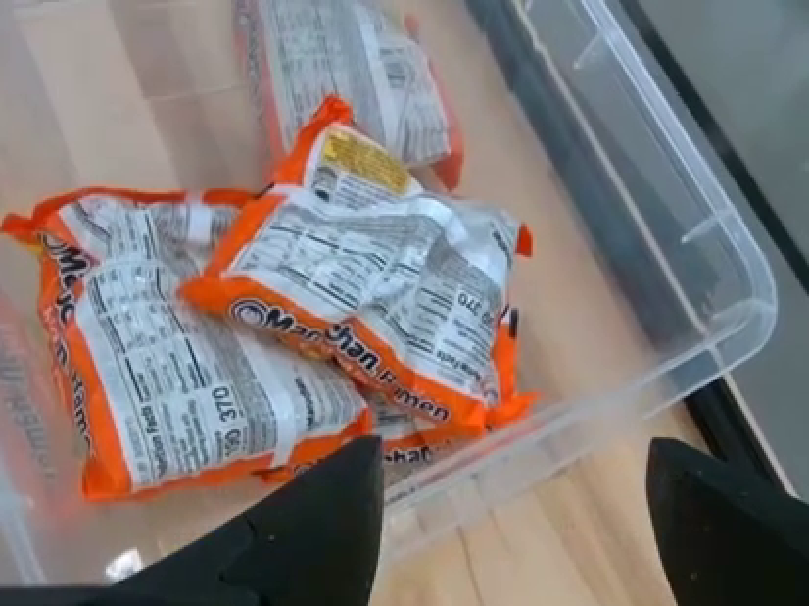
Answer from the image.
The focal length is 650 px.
left or right for the packet near [204, 408] Answer: left
Give the along-axis distance from the fingertip plane to the packet near [204, 408]. Give it in inches. Round it. Don't use digits. Answer: four inches
